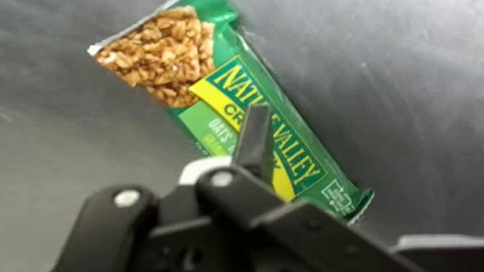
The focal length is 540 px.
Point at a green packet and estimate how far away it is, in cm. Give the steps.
Position in the image: (181, 54)
Edge pixels: (147, 16), (350, 219)
Apparent size = sqrt((350 - 147)^2 + (219 - 16)^2) = 287 px
True size: about 12.5 cm
Distance from the camera = focal length * true size / apparent size = 540 * 12.5 / 287 = 23.5 cm
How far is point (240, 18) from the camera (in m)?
0.238
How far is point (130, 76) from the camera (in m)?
0.227
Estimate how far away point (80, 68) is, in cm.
23.8
